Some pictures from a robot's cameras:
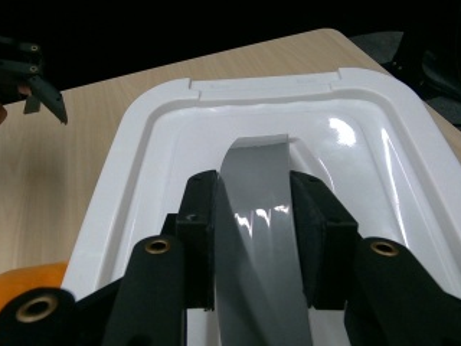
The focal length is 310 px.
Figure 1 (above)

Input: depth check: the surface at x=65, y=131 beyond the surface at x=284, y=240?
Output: yes
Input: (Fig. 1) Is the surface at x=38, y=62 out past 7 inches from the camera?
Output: yes
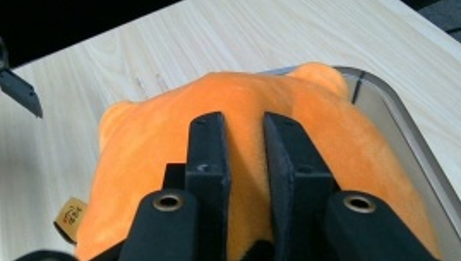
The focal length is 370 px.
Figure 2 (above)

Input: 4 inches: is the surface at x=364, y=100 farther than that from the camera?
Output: yes
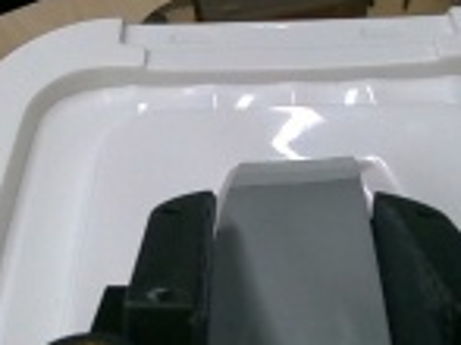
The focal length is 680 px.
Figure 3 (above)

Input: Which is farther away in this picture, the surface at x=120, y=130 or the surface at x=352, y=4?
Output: the surface at x=352, y=4
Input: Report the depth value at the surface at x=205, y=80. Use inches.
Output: approx. 7.0 inches
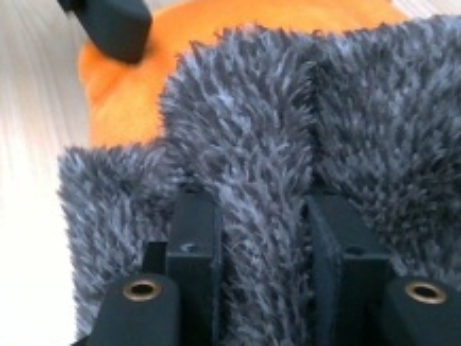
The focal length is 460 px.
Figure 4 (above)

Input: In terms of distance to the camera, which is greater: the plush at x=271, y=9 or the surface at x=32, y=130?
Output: the surface at x=32, y=130
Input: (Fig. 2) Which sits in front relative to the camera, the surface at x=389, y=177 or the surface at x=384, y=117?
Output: the surface at x=389, y=177
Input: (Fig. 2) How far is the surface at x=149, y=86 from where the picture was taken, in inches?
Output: approx. 17.0 inches
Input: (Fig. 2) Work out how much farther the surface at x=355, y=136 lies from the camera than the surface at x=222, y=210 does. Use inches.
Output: approx. 1.1 inches
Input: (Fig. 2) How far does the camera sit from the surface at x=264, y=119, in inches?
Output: approx. 3.9 inches
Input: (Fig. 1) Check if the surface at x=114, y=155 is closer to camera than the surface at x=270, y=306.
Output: no
